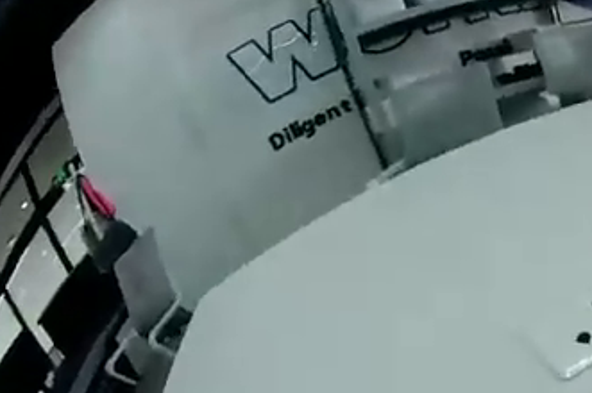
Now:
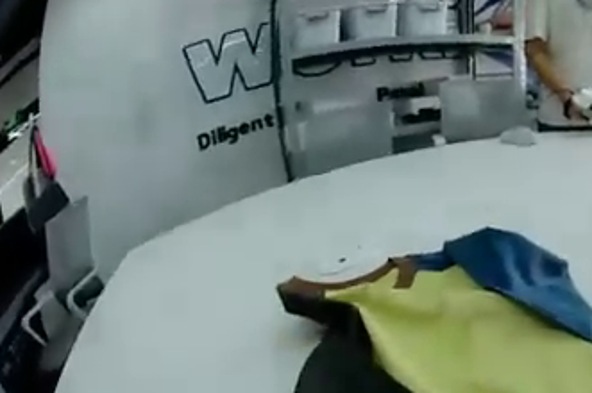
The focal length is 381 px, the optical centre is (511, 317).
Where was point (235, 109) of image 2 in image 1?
[305, 102]
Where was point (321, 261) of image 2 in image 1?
[535, 337]
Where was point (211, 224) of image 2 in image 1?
[305, 247]
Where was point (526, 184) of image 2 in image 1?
out of view
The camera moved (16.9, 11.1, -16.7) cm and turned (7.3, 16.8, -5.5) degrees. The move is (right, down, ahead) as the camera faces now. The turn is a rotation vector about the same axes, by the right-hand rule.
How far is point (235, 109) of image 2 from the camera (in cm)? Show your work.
Match in image 1: (305, 102)
Lens distortion: too large to triangulate
Depth ≈ 161.9 cm
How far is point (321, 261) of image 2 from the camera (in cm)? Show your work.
Match in image 1: (535, 337)
Lens distortion: too large to triangulate
Depth ≈ 41.4 cm
